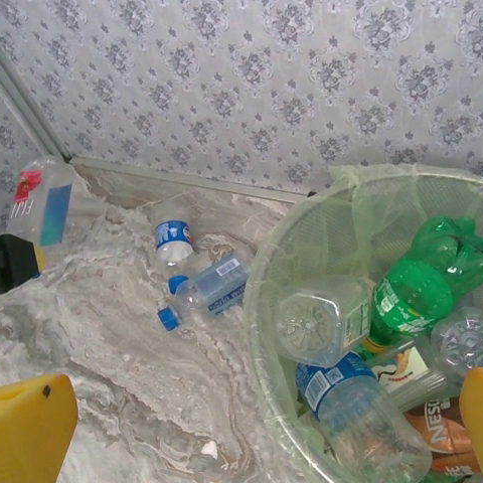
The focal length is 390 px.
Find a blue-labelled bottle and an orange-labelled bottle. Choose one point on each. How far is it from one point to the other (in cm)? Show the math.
Blue-labelled bottle: pixel (343, 395), depth: about 31.8 cm
Orange-labelled bottle: pixel (444, 436), depth: about 30.1 cm
Difference in the image plane: about 7.9 cm
Depth difference = 31.8 - 30.1 = 1.7 cm
Straight-line distance = sqrt(difference in the image plane^2 + depth difference^2) = sqrt(7.9^2 + 1.7^2) = 8.1 cm
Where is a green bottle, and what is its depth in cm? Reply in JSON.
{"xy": [426, 281], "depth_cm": 30.7}
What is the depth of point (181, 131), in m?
0.708
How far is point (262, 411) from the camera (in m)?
0.240
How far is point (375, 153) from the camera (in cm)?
60.9
